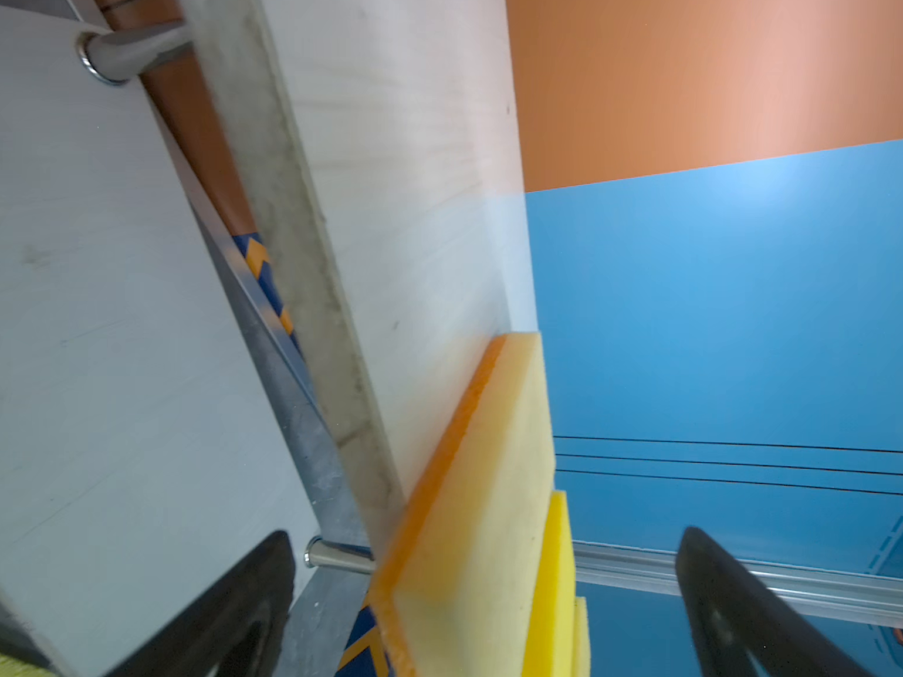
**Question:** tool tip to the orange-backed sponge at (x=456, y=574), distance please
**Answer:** 0.4 in, roughly.

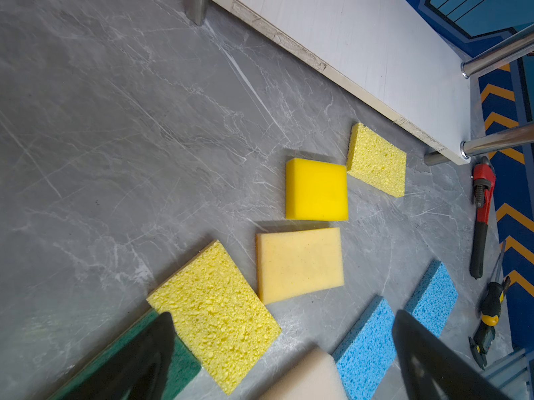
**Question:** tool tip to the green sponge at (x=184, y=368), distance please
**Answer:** 6.4 in, roughly.

